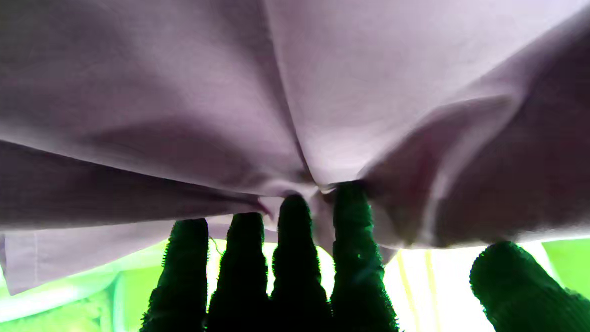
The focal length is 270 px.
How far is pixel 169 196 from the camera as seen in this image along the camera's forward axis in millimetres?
96

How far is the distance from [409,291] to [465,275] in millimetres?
117

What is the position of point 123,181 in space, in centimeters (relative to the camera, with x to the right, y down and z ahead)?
(-5.7, 0.5, 9.1)

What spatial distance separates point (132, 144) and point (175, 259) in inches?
1.51

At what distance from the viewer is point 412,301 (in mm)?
483

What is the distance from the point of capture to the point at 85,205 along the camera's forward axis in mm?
88

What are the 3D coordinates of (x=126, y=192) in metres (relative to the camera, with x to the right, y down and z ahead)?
(-0.056, 0.009, 0.092)

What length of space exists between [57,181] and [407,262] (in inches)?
20.98

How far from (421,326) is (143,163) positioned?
0.548 m

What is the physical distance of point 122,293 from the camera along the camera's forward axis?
1.305 ft

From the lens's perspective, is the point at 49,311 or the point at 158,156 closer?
the point at 158,156

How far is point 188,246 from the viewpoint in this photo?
3.62 inches

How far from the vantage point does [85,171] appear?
86 millimetres

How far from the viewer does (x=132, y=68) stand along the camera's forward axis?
61 millimetres

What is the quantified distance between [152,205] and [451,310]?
0.568 m

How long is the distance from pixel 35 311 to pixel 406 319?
1.831 feet

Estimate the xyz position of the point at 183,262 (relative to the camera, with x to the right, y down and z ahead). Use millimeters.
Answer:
(-36, 31, 88)

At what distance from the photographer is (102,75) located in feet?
0.200

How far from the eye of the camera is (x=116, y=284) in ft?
1.321

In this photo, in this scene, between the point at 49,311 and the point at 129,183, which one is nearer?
the point at 129,183
